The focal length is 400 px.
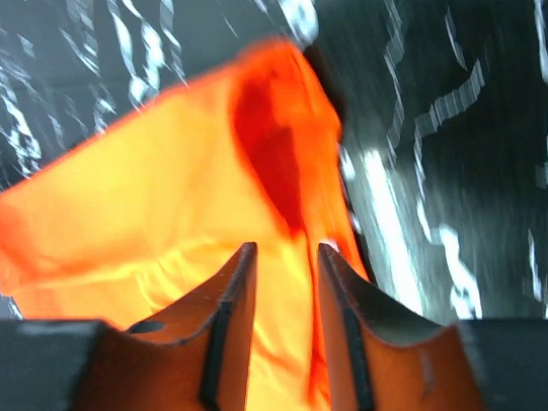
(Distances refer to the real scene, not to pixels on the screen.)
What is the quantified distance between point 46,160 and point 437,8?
0.365 m

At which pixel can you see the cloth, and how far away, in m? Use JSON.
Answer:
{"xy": [266, 155], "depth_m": 0.199}

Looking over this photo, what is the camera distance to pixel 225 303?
9.0 cm

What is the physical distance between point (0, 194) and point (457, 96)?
1.645 feet

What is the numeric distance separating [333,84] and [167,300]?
21.8 centimetres

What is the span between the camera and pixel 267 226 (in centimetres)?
19.7

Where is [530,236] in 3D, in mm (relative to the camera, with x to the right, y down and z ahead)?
(102, 12, 152)

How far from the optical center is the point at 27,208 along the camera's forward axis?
1.423 ft

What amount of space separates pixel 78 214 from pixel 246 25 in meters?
0.262

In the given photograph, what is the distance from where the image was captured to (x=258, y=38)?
0.195 meters

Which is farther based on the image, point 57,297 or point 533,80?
point 57,297

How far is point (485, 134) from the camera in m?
0.149

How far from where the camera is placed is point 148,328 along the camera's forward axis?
7.3cm

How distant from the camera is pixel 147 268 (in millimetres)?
319

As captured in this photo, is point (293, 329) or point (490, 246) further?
point (293, 329)

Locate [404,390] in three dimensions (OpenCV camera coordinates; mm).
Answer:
(16, 23, 49)

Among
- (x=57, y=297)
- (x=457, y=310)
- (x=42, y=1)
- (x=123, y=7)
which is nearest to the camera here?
(x=457, y=310)

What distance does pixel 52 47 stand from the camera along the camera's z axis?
0.307m
